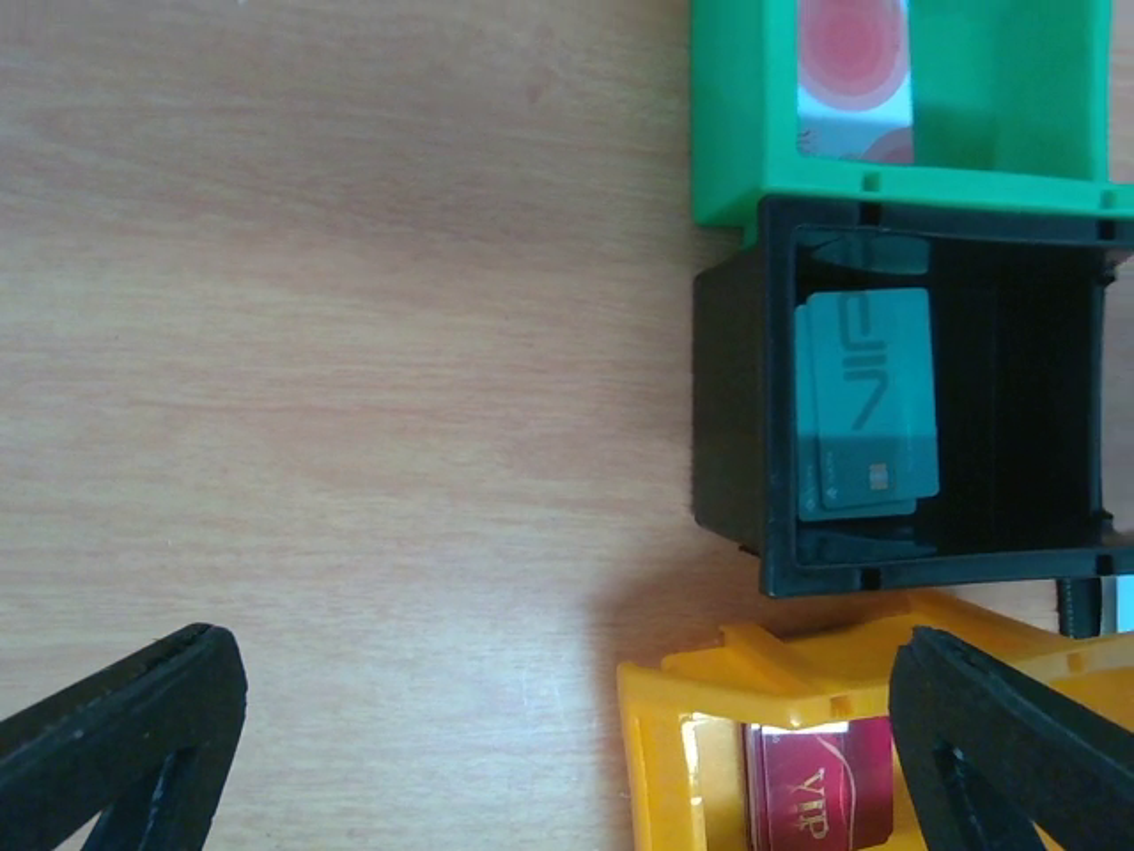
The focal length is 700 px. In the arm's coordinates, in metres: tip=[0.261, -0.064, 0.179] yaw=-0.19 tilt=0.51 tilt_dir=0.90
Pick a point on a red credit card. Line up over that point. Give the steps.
Red credit card: pixel (821, 780)
Going straight down, the gripper lands at: (456, 507)
Offset right in the picture ≈ 0.150 m
Offset up in the picture ≈ -0.117 m
Picture right, in the arm's axes = (cos(yaw), sin(yaw)) = (cos(-0.19), sin(-0.19)) = (0.982, -0.189)
Picture up, in the arm's axes = (-sin(yaw), cos(yaw)) = (0.189, 0.982)
Move = offset right × picture right + offset up × picture up = 0.150 × (0.982, -0.189) + (-0.117) × (0.189, 0.982) = (0.125, -0.143) m
Goal = tip + move = (0.261, -0.064) + (0.125, -0.143) = (0.386, -0.207) m
Distance to move = √(0.125² + (-0.143)²) = 0.190 m
Lined up to begin with (within 0.02 m)? 0.190 ≥ 0.02, so no
